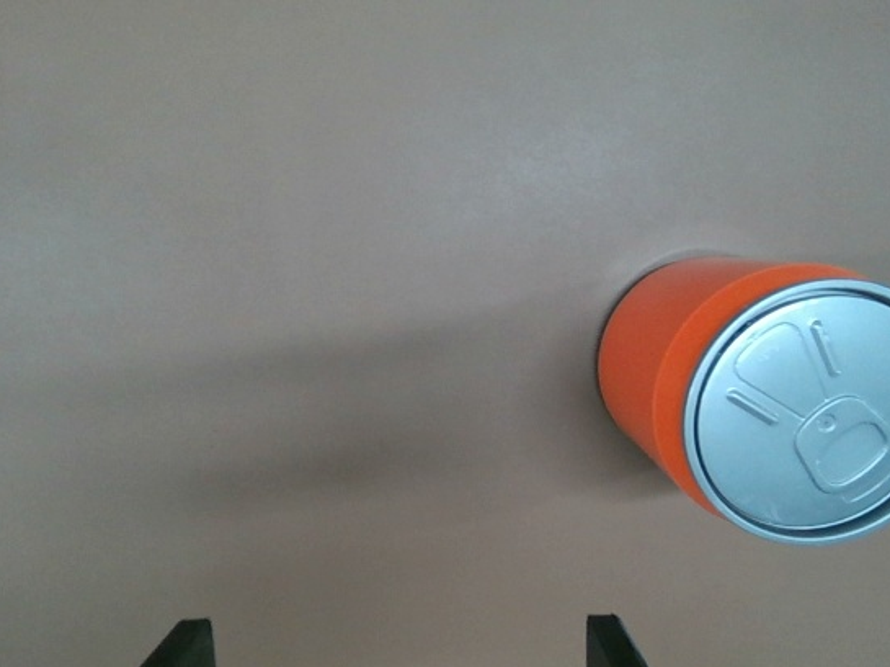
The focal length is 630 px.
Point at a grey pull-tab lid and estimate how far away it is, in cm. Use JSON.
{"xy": [822, 417], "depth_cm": 37.5}
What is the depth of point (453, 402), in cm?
58.8
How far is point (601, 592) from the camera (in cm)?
63.0
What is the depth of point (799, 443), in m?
0.378
